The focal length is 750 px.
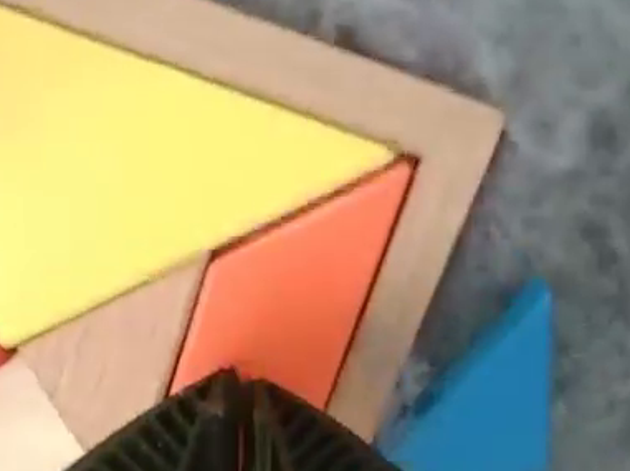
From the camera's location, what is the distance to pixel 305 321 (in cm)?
11.7

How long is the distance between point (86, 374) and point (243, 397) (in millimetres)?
25

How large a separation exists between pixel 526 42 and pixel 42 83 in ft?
0.238

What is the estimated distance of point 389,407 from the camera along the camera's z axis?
0.130 metres

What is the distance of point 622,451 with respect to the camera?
13.8cm

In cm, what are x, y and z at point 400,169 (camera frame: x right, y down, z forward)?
(1.3, -1.0, 11.3)

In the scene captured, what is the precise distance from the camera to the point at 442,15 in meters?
0.116

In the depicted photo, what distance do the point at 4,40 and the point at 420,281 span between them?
0.071 metres

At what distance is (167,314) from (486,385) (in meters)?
0.054

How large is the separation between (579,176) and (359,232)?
3.8cm

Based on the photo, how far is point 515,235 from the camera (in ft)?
0.413

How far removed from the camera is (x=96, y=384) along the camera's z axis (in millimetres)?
118

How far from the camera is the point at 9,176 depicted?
11.0cm

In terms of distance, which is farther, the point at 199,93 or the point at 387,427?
the point at 387,427

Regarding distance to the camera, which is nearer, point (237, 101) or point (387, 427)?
point (237, 101)

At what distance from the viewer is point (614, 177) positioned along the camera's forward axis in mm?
124

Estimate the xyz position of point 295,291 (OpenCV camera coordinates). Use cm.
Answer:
(-0.3, 0.9, 11.6)

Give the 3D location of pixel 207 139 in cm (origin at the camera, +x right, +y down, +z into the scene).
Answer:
(-1.6, -1.4, 11.0)

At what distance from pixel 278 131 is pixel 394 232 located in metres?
0.024

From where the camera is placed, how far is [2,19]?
10.6 centimetres
